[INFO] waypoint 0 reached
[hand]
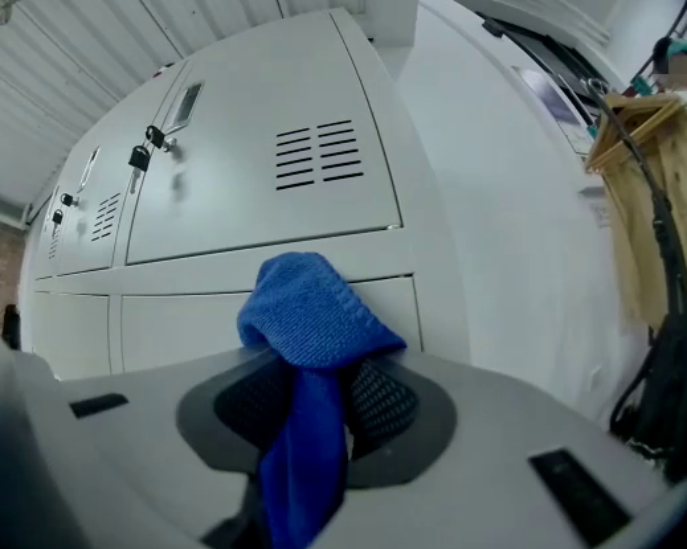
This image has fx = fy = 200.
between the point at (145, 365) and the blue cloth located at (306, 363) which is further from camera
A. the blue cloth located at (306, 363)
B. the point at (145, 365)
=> B
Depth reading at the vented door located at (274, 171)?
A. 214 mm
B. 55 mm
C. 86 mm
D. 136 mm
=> D
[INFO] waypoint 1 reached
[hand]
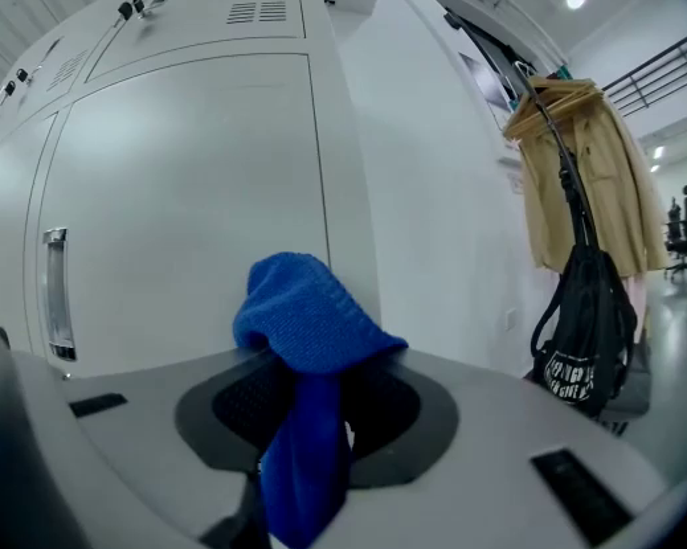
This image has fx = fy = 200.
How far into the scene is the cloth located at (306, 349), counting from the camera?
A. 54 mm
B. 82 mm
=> B
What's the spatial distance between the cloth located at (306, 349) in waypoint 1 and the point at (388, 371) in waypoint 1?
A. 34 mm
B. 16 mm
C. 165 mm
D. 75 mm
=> A
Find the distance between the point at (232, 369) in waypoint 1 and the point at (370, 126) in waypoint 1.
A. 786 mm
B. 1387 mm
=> A
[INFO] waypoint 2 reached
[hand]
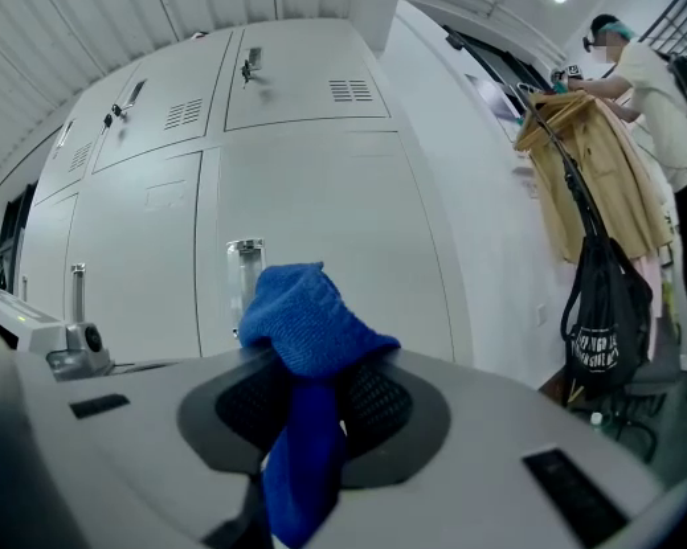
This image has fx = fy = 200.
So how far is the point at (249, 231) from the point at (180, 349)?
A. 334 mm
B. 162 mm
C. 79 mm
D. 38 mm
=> B
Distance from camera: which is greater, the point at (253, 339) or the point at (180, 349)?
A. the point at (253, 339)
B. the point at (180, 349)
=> B
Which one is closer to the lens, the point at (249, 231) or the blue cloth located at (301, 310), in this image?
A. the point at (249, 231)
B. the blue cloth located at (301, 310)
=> B
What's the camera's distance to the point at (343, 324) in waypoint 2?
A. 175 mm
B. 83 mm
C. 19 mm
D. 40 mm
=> B
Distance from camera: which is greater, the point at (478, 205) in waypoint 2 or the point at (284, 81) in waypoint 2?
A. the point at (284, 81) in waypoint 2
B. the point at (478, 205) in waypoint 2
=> B
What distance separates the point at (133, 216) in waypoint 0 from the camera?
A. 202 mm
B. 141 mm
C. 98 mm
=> B
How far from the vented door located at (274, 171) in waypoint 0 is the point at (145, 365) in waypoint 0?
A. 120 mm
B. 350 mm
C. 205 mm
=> C
